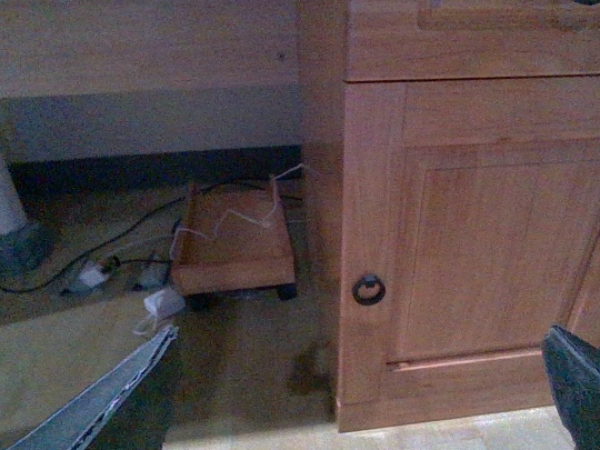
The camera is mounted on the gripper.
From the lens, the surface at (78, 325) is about 0.981m away.
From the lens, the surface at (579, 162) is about 0.461m away.
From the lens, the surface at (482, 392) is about 0.613m away.
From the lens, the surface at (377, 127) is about 0.419m away.
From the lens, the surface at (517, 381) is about 0.614m away.
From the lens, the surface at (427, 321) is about 0.547m away.
